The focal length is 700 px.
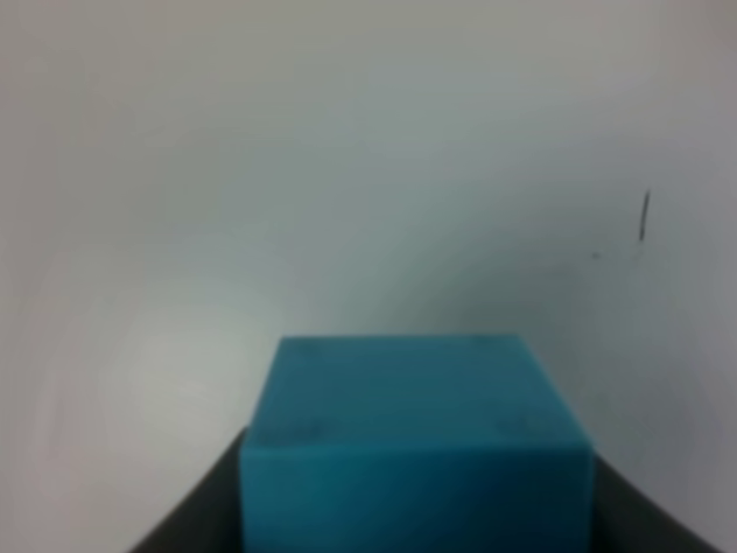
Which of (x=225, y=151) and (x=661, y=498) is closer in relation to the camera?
(x=661, y=498)

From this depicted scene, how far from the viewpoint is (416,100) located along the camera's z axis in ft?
0.926

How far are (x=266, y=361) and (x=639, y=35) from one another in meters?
0.198

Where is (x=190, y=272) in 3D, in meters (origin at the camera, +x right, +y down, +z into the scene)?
(-0.070, -0.002, 0.277)

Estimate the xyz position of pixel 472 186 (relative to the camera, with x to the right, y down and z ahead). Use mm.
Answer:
(42, -36, 281)

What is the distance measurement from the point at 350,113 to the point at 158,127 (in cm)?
7.6

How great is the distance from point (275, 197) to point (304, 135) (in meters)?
0.027

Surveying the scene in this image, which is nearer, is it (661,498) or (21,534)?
(661,498)

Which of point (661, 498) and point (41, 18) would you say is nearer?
point (661, 498)

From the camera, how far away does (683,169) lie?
0.283 m

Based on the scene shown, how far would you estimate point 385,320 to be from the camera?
278 mm

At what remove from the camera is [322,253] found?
0.279 m

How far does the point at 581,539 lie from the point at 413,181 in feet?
0.628

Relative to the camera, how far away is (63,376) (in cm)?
27.4

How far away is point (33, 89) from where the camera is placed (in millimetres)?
279

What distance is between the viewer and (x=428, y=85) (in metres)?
0.283

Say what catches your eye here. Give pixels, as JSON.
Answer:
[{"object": "light blue cube", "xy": [415, 459]}]

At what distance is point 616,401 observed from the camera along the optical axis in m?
0.277
